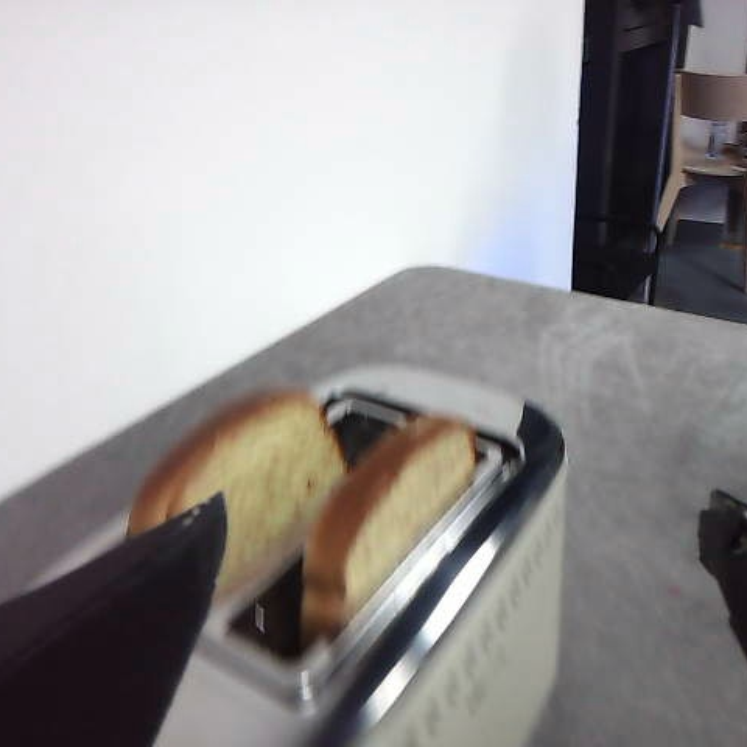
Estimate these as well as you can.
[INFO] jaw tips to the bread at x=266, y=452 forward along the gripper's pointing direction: 166 millimetres
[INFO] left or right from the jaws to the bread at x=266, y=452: Left
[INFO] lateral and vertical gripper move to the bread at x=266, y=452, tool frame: Left 88 millimetres, down 70 millimetres
